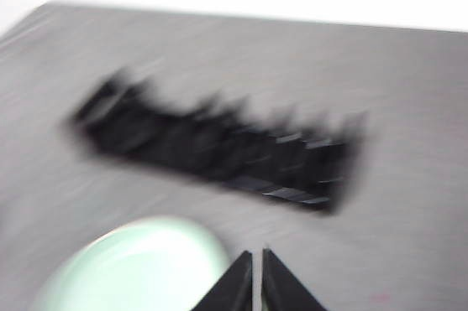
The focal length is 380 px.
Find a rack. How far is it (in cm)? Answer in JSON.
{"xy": [224, 152], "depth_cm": 53.6}
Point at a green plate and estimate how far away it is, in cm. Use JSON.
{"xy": [127, 294], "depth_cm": 43.5}
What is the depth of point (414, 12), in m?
0.683
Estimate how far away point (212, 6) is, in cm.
80.7
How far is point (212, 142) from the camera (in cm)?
54.1
